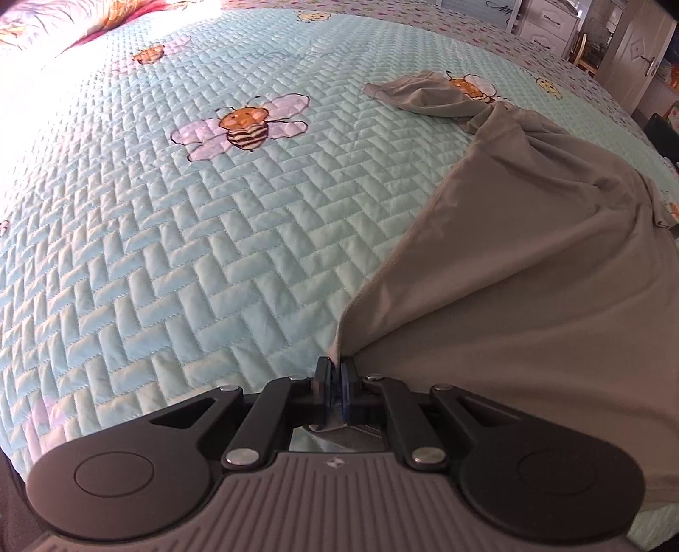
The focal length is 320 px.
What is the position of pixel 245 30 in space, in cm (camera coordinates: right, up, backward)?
(-17.6, 51.2, -45.5)

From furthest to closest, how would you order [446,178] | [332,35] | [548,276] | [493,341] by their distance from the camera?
1. [332,35]
2. [446,178]
3. [548,276]
4. [493,341]

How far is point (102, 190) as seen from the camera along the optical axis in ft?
0.712

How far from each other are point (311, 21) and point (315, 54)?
9.98 inches

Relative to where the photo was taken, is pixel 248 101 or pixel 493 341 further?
pixel 248 101

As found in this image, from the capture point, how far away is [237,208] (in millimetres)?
214

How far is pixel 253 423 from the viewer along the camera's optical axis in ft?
0.241

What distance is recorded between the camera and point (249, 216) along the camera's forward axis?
0.692ft

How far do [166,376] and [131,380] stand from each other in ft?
0.075

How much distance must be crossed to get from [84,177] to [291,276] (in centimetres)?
24.7

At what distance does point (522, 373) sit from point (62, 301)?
0.299 metres

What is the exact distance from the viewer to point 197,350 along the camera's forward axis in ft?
0.523

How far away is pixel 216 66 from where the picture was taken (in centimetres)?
35.3

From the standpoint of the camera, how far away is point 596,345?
0.159 m

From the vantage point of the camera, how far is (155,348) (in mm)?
156

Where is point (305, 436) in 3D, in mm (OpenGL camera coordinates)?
(-14, -70, -138)

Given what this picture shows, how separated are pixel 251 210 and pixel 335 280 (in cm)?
8.0

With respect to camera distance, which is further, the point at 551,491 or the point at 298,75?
the point at 298,75

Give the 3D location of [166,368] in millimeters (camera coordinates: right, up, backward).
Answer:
(-92, -44, -151)

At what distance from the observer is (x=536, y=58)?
0.712m

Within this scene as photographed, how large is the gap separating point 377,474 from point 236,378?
0.116m

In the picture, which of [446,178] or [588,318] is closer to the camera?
[588,318]

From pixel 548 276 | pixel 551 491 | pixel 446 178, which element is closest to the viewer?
pixel 551 491
